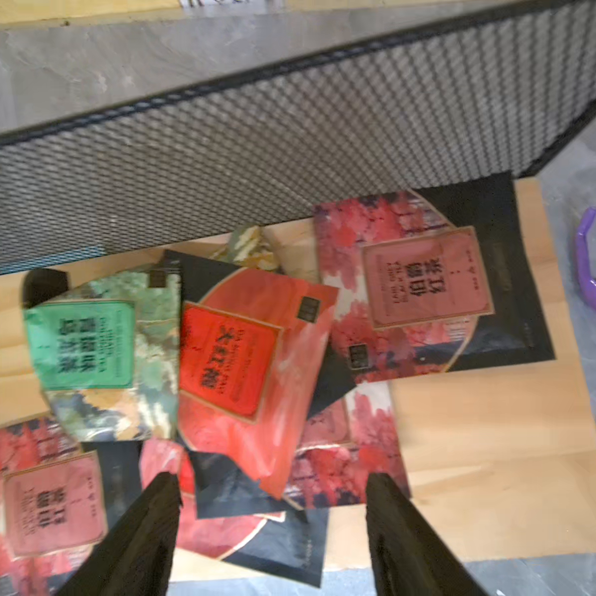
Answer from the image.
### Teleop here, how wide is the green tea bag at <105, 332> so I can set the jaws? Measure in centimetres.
6.4

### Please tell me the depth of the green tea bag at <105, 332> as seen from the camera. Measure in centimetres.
15.0

